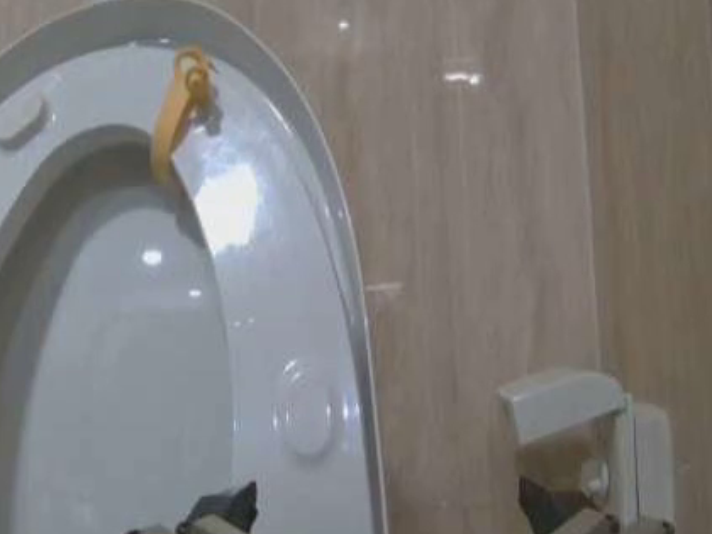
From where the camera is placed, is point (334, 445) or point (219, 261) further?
point (219, 261)

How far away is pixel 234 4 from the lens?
71.4 centimetres

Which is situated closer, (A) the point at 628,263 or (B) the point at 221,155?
(B) the point at 221,155

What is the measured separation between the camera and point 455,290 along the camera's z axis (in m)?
0.631

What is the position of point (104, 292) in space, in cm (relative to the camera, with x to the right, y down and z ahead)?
(-19.2, 1.5, 42.6)

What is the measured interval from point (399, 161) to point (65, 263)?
14.72 inches

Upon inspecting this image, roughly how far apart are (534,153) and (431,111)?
128 millimetres

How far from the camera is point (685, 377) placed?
1.484 ft

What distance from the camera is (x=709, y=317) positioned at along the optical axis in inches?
16.57

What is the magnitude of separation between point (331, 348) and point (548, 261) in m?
0.386

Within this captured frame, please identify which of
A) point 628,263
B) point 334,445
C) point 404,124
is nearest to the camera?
point 334,445

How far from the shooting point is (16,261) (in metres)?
0.413

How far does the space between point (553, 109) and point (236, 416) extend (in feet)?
1.642

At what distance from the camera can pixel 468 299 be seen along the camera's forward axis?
628 mm

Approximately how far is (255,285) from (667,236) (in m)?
0.366

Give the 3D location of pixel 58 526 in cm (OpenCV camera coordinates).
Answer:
(-21.0, 13.8, 38.1)

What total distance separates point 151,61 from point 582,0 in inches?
19.51

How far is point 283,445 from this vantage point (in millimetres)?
307

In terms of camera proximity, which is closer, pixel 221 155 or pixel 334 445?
pixel 334 445

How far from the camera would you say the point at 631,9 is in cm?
54.4

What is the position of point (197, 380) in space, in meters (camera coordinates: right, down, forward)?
(-0.115, 0.063, 0.400)

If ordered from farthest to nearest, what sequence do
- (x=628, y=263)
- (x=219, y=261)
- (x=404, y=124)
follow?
(x=404, y=124)
(x=628, y=263)
(x=219, y=261)

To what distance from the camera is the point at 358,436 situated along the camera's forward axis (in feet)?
0.984
